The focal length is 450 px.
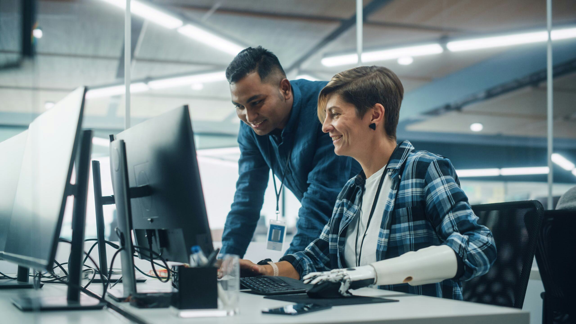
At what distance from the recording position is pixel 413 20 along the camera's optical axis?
363cm

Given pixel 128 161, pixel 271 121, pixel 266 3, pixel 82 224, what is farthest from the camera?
pixel 266 3

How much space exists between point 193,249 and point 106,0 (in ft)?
8.55

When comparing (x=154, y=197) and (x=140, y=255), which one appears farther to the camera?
(x=140, y=255)

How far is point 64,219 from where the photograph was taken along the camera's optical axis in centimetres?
84

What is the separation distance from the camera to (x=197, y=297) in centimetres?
80

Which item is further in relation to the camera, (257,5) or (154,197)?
(257,5)

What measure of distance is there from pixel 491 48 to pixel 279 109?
107 inches

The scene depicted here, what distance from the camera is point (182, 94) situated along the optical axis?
13.6 feet

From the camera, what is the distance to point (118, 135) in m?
1.29

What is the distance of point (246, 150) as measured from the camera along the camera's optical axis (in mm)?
2141

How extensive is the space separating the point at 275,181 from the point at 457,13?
93.2 inches

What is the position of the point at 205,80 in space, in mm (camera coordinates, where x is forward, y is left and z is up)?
(3904, 708, 703)

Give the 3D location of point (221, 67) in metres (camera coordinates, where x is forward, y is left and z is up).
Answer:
(3.74, 0.54, 0.78)

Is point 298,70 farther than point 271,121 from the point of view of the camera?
Yes

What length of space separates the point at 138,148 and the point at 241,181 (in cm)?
97

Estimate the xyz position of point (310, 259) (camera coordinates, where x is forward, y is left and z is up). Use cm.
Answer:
(147, -7, -32)

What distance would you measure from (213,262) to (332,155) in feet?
3.35

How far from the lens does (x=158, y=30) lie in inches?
138

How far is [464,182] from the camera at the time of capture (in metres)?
4.16

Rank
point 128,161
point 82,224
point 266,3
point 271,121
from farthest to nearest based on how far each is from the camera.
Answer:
point 266,3 → point 271,121 → point 128,161 → point 82,224

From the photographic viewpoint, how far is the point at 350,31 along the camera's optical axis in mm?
3719

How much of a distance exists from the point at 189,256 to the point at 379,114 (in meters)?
0.77
